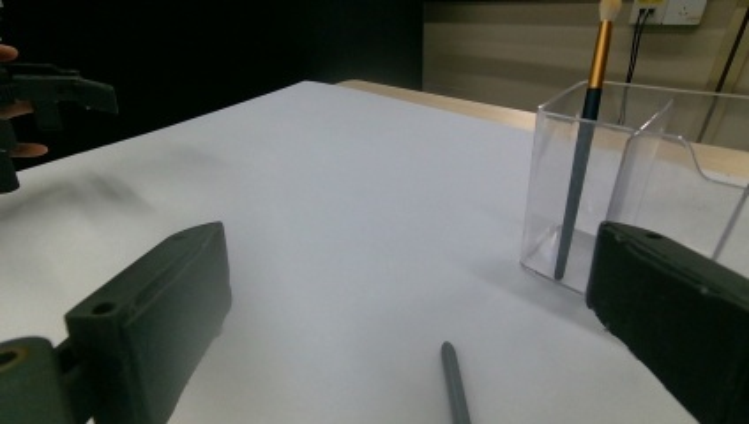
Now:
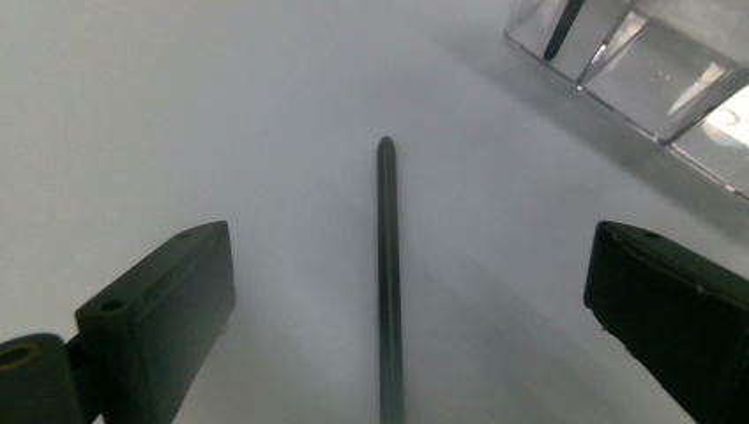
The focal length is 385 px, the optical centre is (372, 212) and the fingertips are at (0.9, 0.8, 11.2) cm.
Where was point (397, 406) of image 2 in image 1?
out of view
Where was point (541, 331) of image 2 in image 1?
out of view
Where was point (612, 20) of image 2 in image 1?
[591, 249]
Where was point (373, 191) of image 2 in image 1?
[442, 385]
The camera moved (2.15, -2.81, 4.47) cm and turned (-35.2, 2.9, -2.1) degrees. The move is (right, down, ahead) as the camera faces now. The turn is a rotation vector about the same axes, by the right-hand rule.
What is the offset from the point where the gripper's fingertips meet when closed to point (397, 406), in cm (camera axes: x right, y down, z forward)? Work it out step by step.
Match in image 1: out of view, so can't triangulate
Estimated depth: about 12.1 cm
Right of the camera = (x - centre x) * depth / focal length = (397 - 372) * 12.1 / 385 = 0.8 cm
Down from the camera = (y - centre y) * depth / focal length = (406 - 212) * 12.1 / 385 = 6.1 cm
Offset = (right, down, depth) - fingertips = (0.8, 6.1, 12.1) - (0.9, 0.8, 11.2) = (-0.1, 5.3, 0.9) cm
Would closing now pinch that exact spot? no
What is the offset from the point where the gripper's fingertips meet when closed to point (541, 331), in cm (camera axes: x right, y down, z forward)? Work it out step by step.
Match in image 1: out of view, so can't triangulate
Estimated depth: about 12.8 cm
Right of the camera = (x - centre x) * depth / focal length = (541 - 372) * 12.8 / 385 = 5.6 cm
Down from the camera = (y - centre y) * depth / focal length = (331 - 212) * 12.8 / 385 = 4.0 cm
Offset = (right, down, depth) - fingertips = (5.6, 4.0, 12.8) - (0.9, 0.8, 11.2) = (4.7, 3.2, 1.6) cm
Would closing now pinch that exact spot? no
